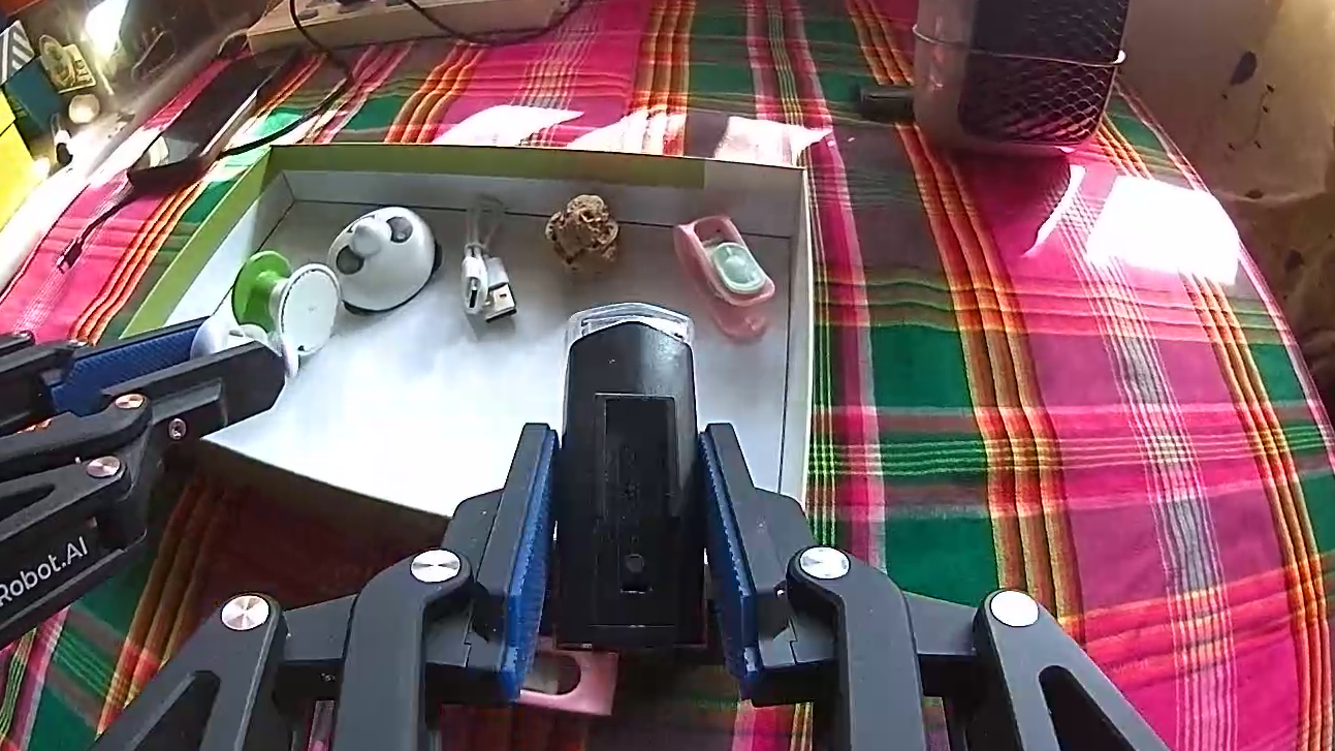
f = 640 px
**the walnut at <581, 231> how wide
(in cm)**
Somewhere near 2.4 cm.

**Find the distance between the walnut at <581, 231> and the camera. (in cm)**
Looks like 21.7 cm.

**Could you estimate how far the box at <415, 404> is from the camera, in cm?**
20.4 cm or so.

